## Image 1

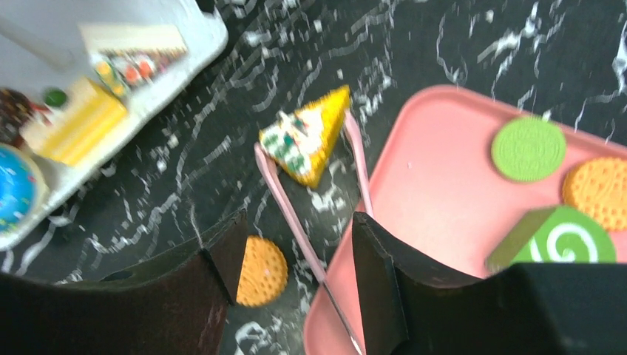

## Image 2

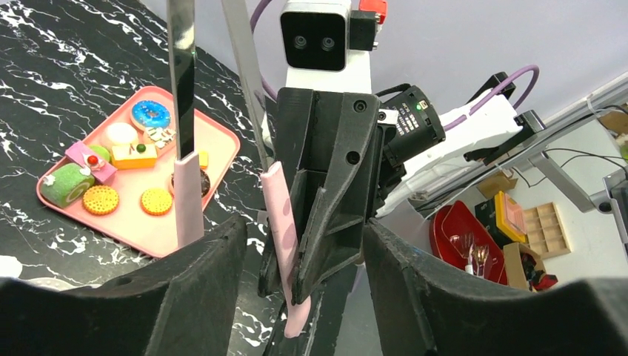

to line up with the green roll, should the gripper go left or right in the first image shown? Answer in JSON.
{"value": "right"}
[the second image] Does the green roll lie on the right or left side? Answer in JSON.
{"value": "left"}
